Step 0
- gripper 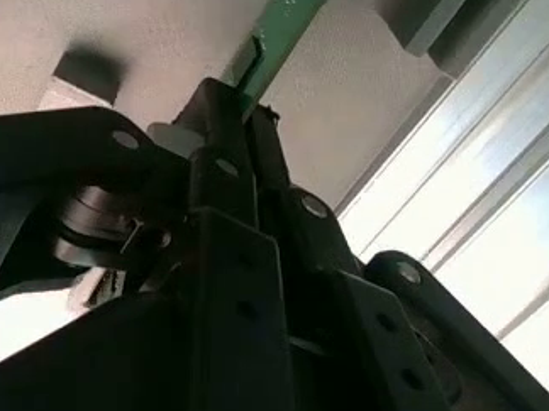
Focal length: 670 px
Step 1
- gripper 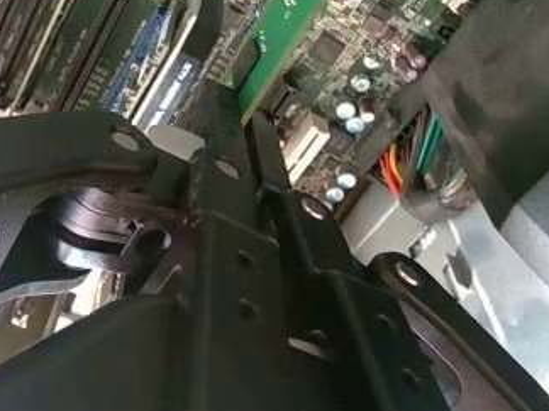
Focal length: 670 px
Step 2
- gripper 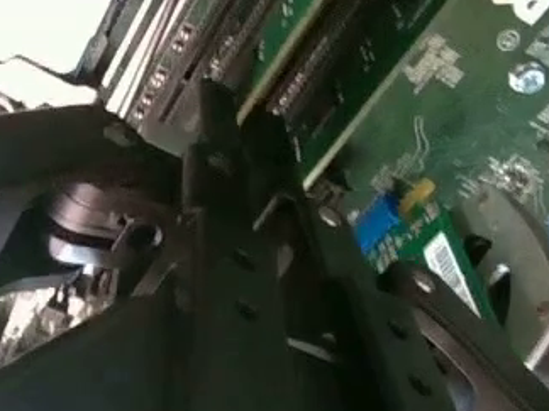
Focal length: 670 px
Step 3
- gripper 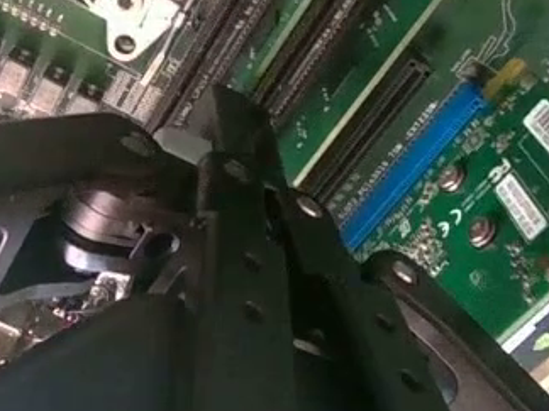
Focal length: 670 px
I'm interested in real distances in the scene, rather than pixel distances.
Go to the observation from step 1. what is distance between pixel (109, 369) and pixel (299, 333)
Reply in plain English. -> About 3.9 centimeters apart.
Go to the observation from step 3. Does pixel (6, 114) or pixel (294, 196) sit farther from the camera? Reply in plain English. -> Pixel (6, 114) is further away.
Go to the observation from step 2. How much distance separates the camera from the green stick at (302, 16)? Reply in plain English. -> Around 14.8 centimeters.
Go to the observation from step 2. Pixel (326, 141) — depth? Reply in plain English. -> Looks like 15.0 centimeters.
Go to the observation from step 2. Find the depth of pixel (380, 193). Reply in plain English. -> Approximately 19.4 centimeters.
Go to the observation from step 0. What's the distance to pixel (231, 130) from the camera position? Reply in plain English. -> Roughly 14.1 centimeters from the viewpoint.
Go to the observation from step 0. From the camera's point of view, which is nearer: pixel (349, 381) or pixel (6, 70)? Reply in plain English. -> That's pixel (349, 381).
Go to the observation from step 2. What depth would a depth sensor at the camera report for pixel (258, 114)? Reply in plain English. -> 15.6 centimeters or so.
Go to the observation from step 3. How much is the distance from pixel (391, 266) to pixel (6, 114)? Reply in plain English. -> My estimate is 12.0 centimeters.
